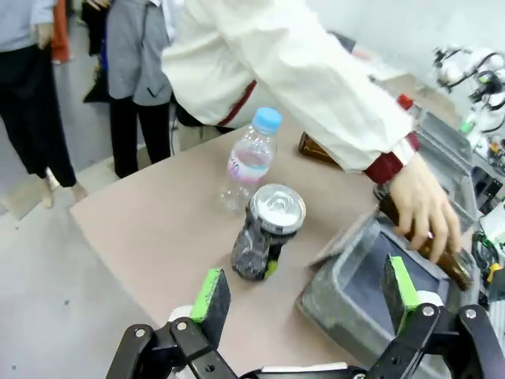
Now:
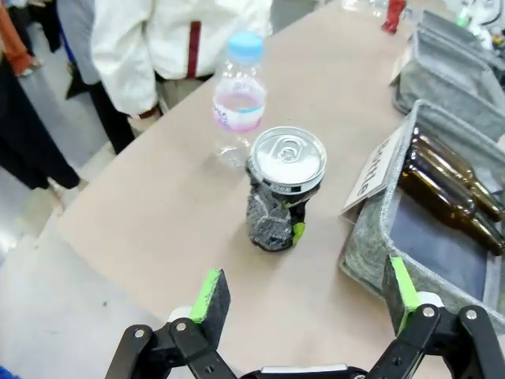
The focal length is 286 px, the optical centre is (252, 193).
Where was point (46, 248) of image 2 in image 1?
[24, 233]
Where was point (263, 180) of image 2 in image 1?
[258, 218]
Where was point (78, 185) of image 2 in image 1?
[72, 187]
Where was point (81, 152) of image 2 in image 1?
[82, 157]
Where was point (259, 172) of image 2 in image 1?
[256, 211]
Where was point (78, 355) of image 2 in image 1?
[26, 341]
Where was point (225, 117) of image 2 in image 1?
[237, 167]
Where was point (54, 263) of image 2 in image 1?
[28, 249]
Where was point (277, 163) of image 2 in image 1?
[270, 209]
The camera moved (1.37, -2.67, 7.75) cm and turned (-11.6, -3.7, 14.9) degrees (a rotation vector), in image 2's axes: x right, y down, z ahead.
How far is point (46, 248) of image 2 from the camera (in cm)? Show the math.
In image 1: (24, 233)
Lens distortion: too large to triangulate
Depth by eye ≈ 115.3 cm
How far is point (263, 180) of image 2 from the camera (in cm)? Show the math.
In image 1: (258, 218)
Lens distortion: small
Corrected for the turn = (258, 218) rotated by (11.6, 3.7, -14.9) degrees = (275, 156)
Shift in y = 156 - 180 = -24 px
Pixels from centre = 156 - 193 = -37 px
Depth = (focal length · move down - pixels from centre · move ahead) / shift = (286 · (-2.67) - (-37) · 7.75) / (-24) = (-763.62 - (-286.75)) / (-24) = -476.87 / (-24) = 19.9 cm
